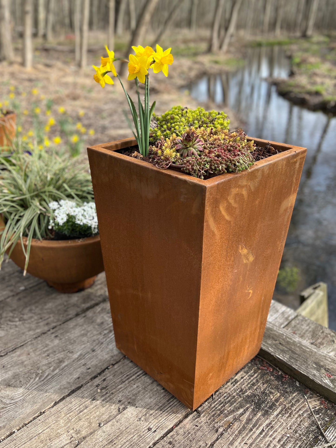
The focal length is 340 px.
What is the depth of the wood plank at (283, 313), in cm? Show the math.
Endpoints: (270, 302), (296, 315)
Physical span: about 14.8 cm
Apparent span = sqrt((296 - 270)^2 + (315 - 302)^2) = 29 px
Depth = focal length * physical span / apparent span = 340 * 14.8 / 29 = 173.5 cm
